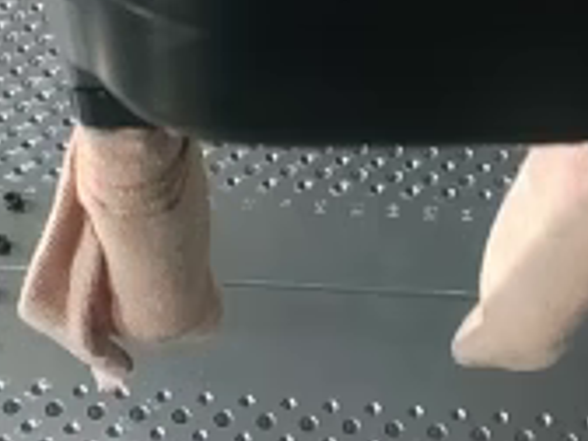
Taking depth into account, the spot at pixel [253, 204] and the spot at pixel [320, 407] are 131mm apart.
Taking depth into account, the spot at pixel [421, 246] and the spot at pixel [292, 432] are 130mm apart.
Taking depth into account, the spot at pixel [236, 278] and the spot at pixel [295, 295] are 32mm apart.
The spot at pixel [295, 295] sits 540mm from the camera.
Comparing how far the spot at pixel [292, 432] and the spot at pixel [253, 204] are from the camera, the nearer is the spot at pixel [292, 432].
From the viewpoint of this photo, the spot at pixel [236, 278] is 547mm away.
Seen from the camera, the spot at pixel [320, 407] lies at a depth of 498mm.
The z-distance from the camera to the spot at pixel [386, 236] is 566mm.
